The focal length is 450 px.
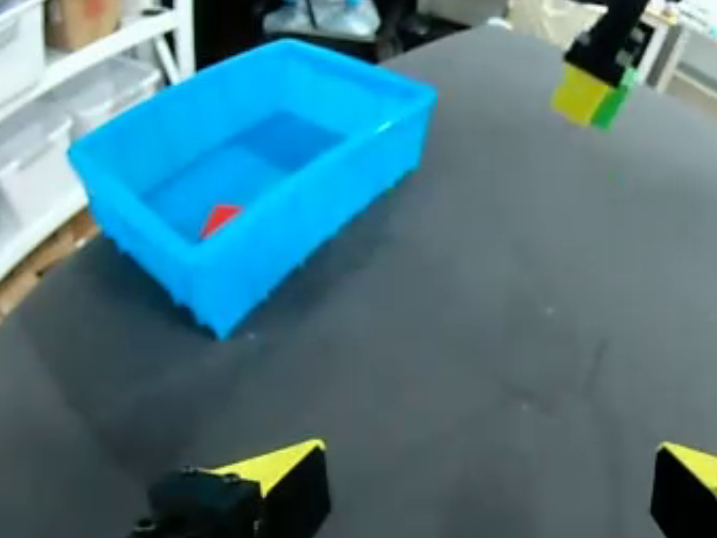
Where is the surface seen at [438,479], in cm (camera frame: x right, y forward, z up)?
(3.4, 20.0, -10.2)

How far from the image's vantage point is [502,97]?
0.495 meters

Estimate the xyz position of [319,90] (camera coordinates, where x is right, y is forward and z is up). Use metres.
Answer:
(-0.042, 0.381, 0.156)

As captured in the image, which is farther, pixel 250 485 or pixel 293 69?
pixel 293 69

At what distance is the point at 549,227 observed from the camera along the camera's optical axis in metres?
0.333

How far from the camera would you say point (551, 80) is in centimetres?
55.8

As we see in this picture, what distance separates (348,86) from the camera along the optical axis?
35.8 cm

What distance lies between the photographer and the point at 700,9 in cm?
170.6

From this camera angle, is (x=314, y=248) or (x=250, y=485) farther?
(x=314, y=248)

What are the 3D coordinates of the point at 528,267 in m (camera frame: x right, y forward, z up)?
(0.119, 0.302, 0.001)

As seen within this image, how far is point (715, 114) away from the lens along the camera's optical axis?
1.871 m

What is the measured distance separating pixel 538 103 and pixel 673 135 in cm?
21.8

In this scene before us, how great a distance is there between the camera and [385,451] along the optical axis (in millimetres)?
210

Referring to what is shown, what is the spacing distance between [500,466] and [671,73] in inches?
102.48

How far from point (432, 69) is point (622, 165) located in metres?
0.265

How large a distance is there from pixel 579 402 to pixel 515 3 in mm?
1822

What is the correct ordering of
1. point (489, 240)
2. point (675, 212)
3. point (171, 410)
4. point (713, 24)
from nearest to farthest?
point (171, 410) < point (489, 240) < point (675, 212) < point (713, 24)

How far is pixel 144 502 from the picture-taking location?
18.4 centimetres

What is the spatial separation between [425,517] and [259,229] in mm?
163

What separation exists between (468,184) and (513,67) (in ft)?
1.065

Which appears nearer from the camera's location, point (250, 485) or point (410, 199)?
point (250, 485)

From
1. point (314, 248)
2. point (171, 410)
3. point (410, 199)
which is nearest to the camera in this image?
point (171, 410)

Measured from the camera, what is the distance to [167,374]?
0.233 m
